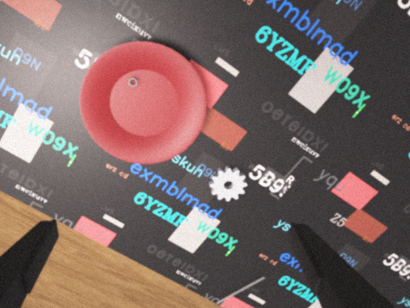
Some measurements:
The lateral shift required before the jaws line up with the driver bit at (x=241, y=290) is 9.5 centimetres to the right.
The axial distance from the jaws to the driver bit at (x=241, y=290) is 25.7 centimetres.
